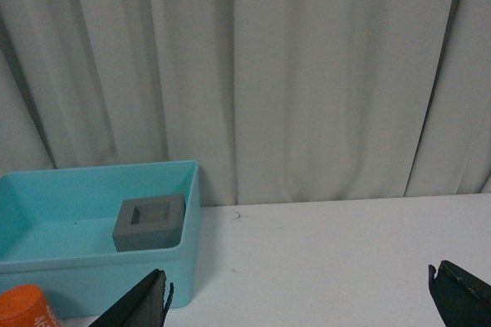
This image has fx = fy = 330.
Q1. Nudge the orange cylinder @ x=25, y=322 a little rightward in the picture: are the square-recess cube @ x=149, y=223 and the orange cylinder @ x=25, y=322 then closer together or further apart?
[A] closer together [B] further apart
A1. A

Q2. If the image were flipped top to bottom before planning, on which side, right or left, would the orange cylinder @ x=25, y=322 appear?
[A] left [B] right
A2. A

